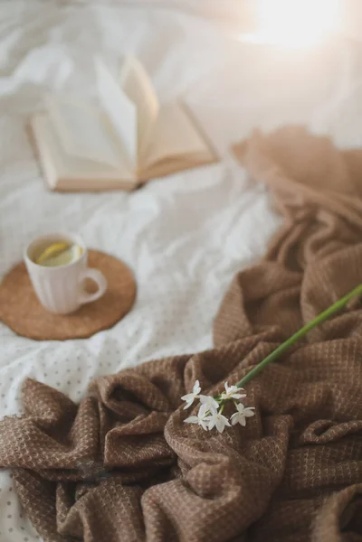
Operator: From this photo, how wide is the white ceramic teacup?
1) 75 mm 2) 49 mm 3) 21 mm 4) 33 mm
Robot: 1
Operator: From this photo, how wide is the open book?
1) 119 mm 2) 493 mm 3) 1001 mm 4) 243 mm
Robot: 4
Operator: From this photo, how wide is the teacup handle?
1) 34 mm 2) 65 mm
Robot: 1
Operator: Which of the book page at [119, 111] and the lemon slice in tea at [59, 255] is at the greater distance from the camera?
1) the lemon slice in tea 2) the book page
Robot: 2
Operator: How far off is the open book from whoever took this picture?
1) 343 mm 2) 1315 mm 3) 175 mm 4) 671 mm
Robot: 2
Operator: How far into the scene is the white ceramic teacup, counting from the camera?
1) 1880 mm 2) 1006 mm
Robot: 2
